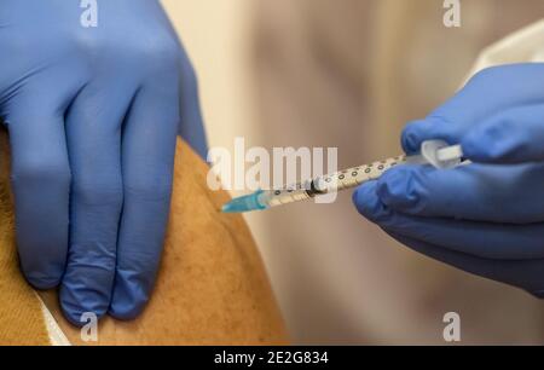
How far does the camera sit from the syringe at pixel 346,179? Somewhere near 40.1cm.
